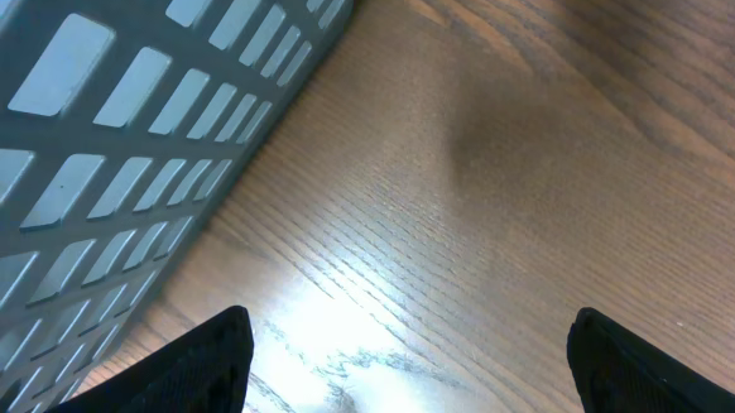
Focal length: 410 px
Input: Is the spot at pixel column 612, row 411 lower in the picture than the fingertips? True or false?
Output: True
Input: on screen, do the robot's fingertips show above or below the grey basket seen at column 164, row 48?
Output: Below
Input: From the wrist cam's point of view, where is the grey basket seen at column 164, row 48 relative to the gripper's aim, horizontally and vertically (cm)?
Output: Left: 7.0 cm, up: 5.6 cm
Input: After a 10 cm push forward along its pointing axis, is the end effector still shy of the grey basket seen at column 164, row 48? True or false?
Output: False
